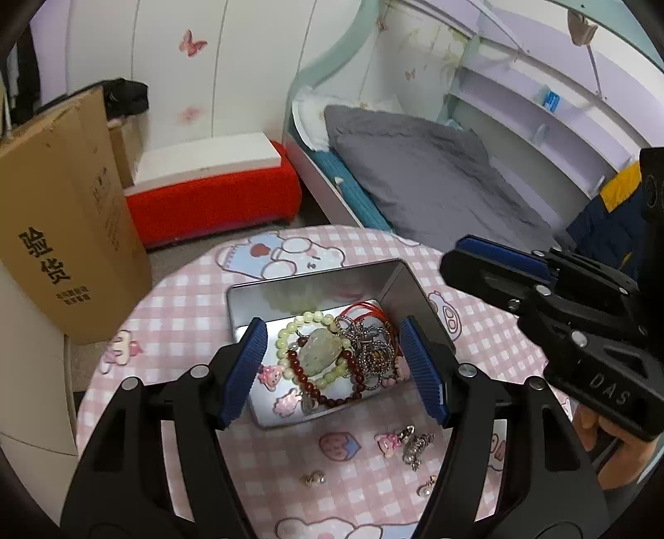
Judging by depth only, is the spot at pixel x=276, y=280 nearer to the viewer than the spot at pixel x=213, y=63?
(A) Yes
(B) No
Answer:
A
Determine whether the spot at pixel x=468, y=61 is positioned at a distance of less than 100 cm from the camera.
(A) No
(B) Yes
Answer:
A
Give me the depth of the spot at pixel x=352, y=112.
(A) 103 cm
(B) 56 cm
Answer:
A
